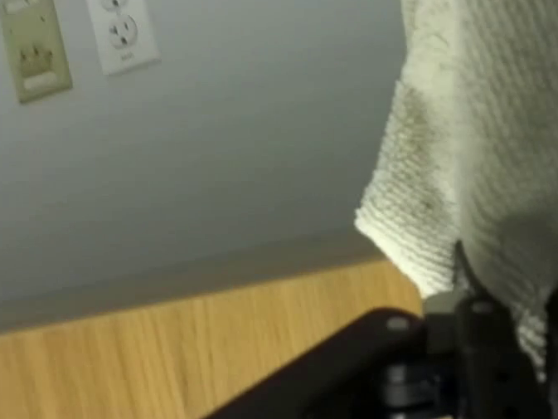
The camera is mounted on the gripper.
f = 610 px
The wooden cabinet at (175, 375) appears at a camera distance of 22.5 cm.
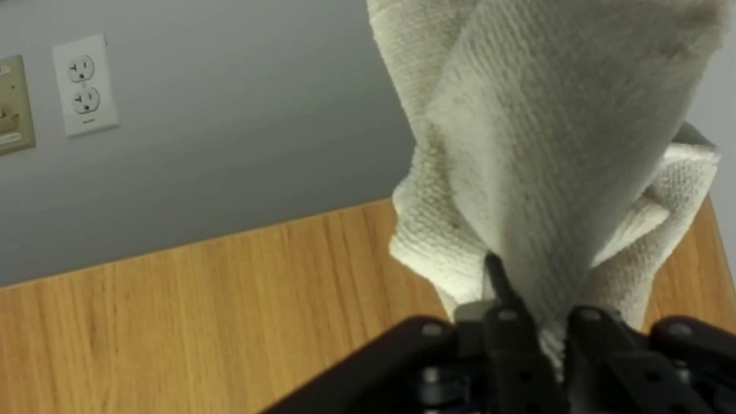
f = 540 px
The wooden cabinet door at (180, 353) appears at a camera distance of 24.2 cm.
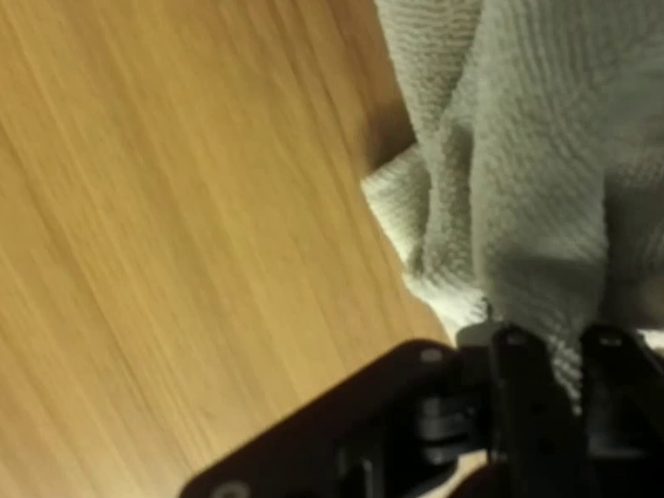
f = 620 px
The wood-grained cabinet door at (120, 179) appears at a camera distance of 19.8 cm.
